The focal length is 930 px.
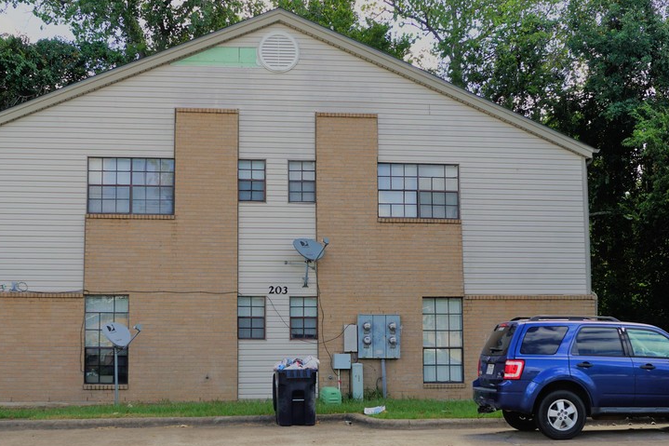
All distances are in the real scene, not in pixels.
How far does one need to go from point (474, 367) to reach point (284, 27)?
9385 mm

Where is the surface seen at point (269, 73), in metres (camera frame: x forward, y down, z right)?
(22.64, -3.62, -1.58)

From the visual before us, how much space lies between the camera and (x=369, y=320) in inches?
862

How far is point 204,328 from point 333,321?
3.04 m

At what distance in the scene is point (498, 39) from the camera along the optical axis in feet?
132

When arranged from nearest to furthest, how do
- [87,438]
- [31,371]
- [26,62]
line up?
1. [87,438]
2. [31,371]
3. [26,62]

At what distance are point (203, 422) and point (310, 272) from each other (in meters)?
6.18

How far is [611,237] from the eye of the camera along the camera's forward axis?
35.3 m

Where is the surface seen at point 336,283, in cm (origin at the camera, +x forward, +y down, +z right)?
(2203, 143, 4)

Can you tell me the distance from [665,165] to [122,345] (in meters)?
19.0

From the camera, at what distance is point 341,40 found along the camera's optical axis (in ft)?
75.0

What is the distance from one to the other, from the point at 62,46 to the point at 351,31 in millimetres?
13178

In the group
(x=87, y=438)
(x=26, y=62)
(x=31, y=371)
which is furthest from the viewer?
(x=26, y=62)

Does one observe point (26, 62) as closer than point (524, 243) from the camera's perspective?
No

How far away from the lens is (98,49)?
3446 cm

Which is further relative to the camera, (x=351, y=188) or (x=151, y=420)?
(x=351, y=188)

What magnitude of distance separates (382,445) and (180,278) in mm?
9146

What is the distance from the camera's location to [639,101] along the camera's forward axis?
33054 millimetres

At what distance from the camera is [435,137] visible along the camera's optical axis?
23026 mm

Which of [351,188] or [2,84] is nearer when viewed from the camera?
[351,188]

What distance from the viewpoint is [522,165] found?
2325 cm

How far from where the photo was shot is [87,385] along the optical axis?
20.8m

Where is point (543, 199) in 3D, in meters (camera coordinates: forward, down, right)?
(23.22, -0.57, 5.16)
